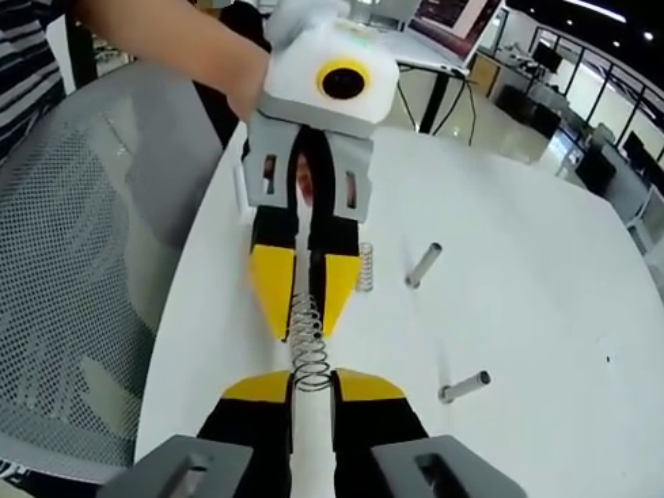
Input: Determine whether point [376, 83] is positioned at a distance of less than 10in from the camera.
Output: yes
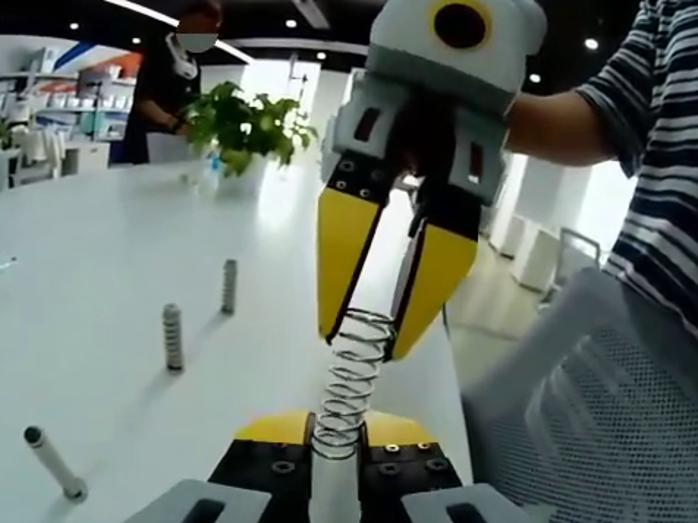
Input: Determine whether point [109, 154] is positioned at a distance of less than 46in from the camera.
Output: no
